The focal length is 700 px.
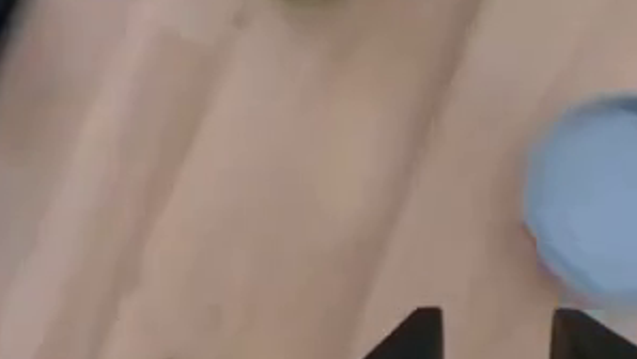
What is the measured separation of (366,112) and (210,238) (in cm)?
8.2

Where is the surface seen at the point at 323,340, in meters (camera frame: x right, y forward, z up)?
(0.003, 0.277, -0.064)

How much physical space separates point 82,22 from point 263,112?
0.090 m

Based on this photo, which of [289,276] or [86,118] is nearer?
[289,276]

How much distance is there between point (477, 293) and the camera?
8.92 inches

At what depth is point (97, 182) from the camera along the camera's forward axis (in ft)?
1.007

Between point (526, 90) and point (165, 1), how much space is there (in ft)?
0.534

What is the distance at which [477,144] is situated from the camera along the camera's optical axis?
234 millimetres

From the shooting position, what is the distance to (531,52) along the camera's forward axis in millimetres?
235

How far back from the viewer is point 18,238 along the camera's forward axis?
12.22 inches

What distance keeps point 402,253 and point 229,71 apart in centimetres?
11.7

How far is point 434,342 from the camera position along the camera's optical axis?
86 millimetres

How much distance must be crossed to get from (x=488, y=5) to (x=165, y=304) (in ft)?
0.566

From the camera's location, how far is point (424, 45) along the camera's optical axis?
28.7 cm

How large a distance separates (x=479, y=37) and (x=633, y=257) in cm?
9.3

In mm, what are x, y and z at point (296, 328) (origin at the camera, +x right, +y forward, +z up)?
(-8, 280, -59)

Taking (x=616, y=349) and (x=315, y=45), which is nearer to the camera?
(x=616, y=349)

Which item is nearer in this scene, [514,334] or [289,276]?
[514,334]

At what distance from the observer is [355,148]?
286mm

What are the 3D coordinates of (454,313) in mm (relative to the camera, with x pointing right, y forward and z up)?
(46, 227, -45)

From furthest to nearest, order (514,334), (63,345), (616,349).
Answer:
1. (63,345)
2. (514,334)
3. (616,349)

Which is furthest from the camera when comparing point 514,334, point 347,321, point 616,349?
point 347,321

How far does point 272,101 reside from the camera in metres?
0.296
